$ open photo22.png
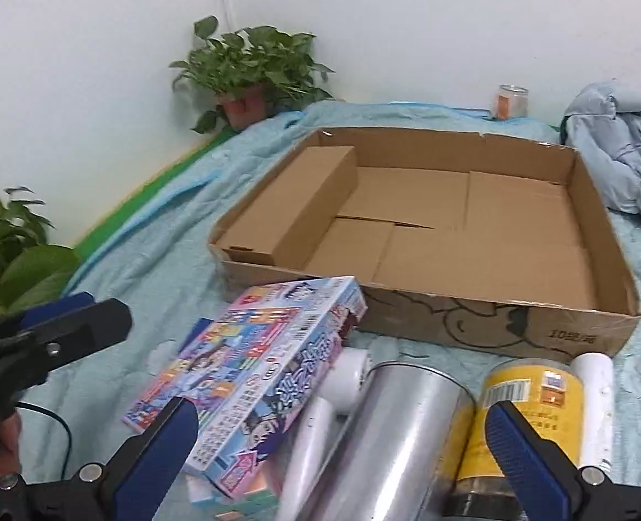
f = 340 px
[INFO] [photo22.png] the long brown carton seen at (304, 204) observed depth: 41 cm
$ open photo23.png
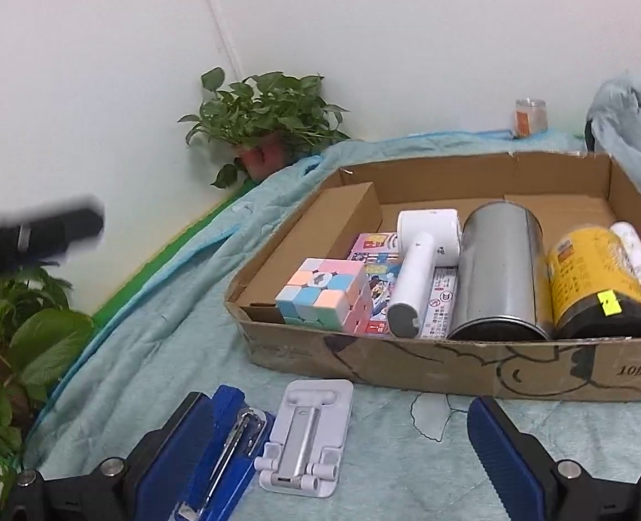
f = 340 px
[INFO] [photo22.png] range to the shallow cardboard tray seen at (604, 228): 28 cm
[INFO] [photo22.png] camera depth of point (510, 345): 24 cm
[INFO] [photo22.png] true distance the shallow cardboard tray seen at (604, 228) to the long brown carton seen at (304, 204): 36 cm
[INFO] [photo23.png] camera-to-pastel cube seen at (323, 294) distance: 25 cm
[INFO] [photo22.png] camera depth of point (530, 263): 35 cm
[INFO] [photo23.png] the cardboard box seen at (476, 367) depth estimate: 20 cm
